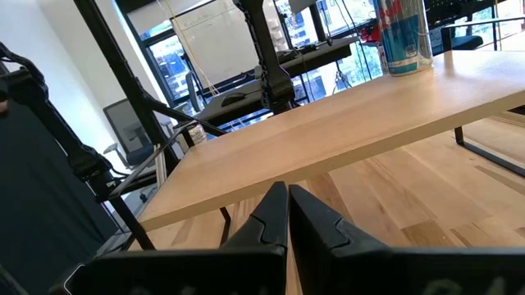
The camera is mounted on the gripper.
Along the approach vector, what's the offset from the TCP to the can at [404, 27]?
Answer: 0.256 m
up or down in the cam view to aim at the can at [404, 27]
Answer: up
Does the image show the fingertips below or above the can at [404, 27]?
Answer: below
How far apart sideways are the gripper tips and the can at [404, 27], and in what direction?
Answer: 0.155 m right
